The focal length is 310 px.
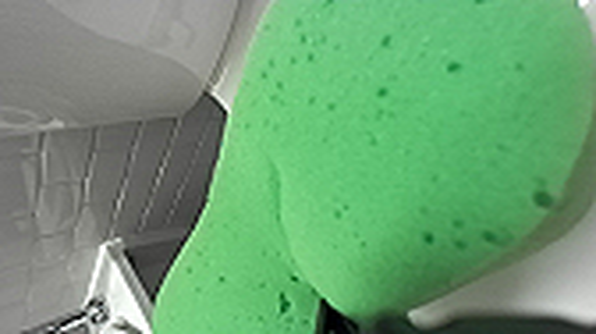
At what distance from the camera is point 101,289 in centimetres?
86.5

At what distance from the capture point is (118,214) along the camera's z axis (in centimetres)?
77.9

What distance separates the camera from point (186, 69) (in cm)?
38.5

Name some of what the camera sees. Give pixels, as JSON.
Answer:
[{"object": "sponge", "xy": [399, 151]}]

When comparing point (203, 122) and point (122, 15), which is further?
point (203, 122)

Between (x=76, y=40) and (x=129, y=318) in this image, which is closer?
(x=76, y=40)

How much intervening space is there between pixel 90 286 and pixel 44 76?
2.656 feet

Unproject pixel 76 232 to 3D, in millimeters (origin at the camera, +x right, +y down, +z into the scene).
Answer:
(-502, 148, 725)

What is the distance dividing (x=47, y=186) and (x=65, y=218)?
112 millimetres

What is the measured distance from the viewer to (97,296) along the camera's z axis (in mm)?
862

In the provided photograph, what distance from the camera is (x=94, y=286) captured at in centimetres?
89.3

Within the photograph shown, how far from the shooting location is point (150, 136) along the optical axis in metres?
0.68

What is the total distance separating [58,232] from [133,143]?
0.893ft

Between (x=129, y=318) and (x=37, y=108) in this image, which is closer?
(x=37, y=108)

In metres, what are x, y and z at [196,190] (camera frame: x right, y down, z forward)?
(-0.274, 0.060, 0.917)

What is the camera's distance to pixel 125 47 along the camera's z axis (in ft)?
1.07

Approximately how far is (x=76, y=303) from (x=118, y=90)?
0.85 m

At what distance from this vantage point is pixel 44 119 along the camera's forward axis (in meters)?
0.34
